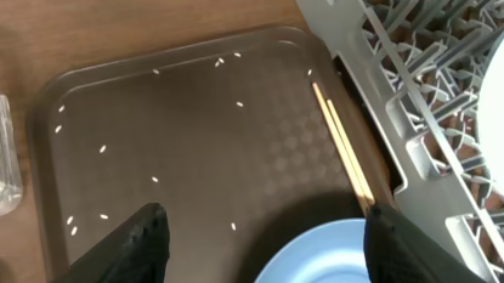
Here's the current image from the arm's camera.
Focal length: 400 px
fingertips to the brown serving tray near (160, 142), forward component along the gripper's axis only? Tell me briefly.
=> 239 mm more.
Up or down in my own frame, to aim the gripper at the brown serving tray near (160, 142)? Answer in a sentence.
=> It's down.
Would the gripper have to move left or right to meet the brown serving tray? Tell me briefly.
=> Left for the brown serving tray.
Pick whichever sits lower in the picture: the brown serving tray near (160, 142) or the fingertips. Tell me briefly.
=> In the picture, the fingertips appear lower than the brown serving tray near (160, 142).
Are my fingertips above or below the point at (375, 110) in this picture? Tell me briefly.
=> In the picture, the fingertips are below the point at (375, 110).
